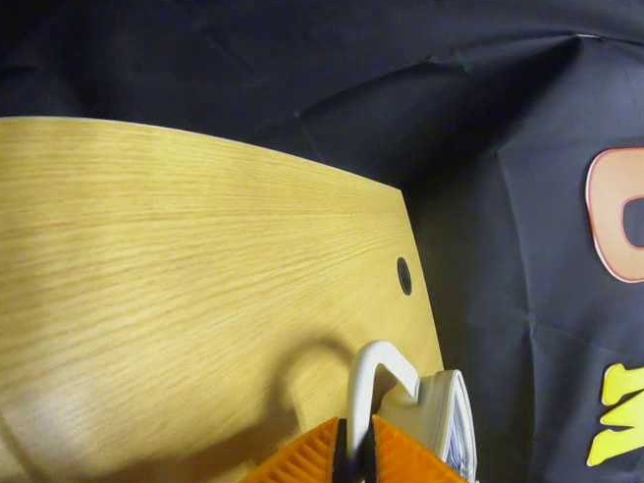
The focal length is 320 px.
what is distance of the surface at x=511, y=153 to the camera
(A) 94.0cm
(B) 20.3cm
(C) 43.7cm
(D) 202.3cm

(C)

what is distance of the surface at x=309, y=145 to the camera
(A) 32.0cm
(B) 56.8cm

(B)

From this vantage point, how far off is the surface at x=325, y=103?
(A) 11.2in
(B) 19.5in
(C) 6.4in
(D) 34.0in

(B)

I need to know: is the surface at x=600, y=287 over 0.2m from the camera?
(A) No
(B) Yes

(B)

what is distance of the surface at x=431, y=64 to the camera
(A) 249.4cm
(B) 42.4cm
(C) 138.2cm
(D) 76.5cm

(B)

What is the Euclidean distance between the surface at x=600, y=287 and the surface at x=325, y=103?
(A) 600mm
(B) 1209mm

(A)

